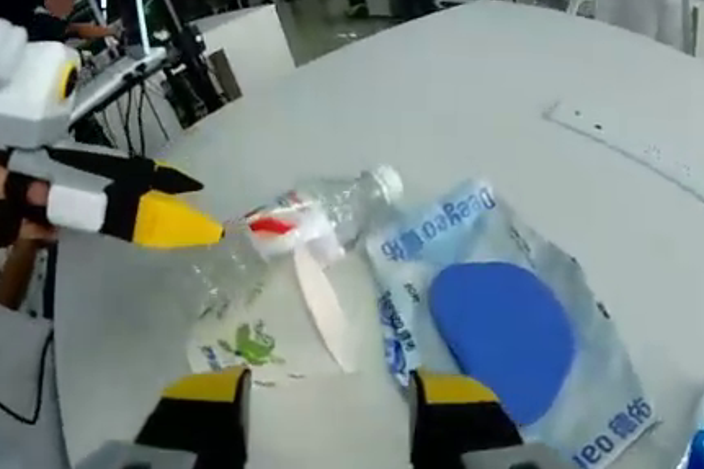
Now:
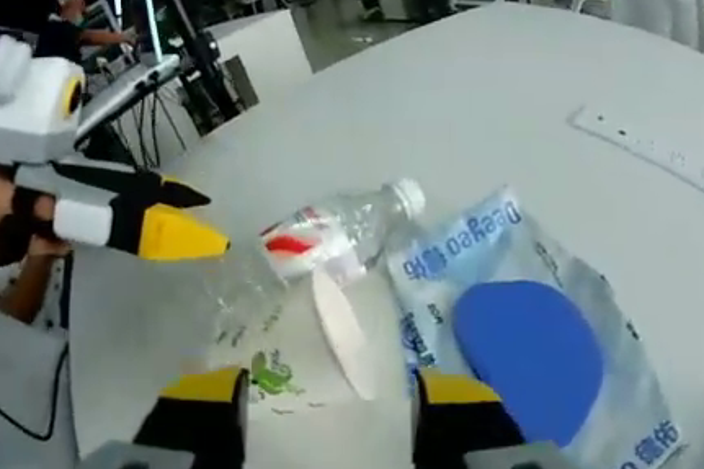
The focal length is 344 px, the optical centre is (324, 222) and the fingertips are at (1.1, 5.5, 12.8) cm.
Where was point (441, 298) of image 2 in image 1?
[418, 278]
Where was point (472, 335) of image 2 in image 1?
[448, 313]
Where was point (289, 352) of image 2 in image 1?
[272, 325]
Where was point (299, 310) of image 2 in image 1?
[282, 286]
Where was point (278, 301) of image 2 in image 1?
[261, 278]
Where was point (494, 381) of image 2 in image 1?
[471, 359]
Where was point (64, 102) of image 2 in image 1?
[59, 86]
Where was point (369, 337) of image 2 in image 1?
[349, 314]
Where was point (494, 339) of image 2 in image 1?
[469, 316]
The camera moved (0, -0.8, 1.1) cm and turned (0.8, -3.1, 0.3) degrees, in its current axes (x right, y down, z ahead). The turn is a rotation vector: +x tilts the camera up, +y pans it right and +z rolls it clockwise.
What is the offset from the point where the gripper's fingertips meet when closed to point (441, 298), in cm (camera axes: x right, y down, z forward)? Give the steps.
In image 1: (418, 278)
Lens distortion: too large to triangulate
Estimated depth ≈ 20.0 cm
Right of the camera ≈ 7.2 cm
Down from the camera ≈ 4.7 cm
From the fingertips = (right, down, depth) − fingertips = (7.2, 4.7, 20.0) − (1.1, 5.5, 12.8) = (6.1, -0.8, 7.2) cm
If I closed now, would that point be between the fingertips? no
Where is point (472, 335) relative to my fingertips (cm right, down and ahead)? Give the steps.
In image 1: (448, 313)
Lens distortion: too large to triangulate
Estimated depth ≈ 17.3 cm
Right of the camera ≈ 8.3 cm
Down from the camera ≈ 6.4 cm
From the fingertips = (right, down, depth) − fingertips = (8.3, 6.4, 17.3) − (1.1, 5.5, 12.8) = (7.2, 0.9, 4.5) cm
If I closed now, would that point be between the fingertips? no
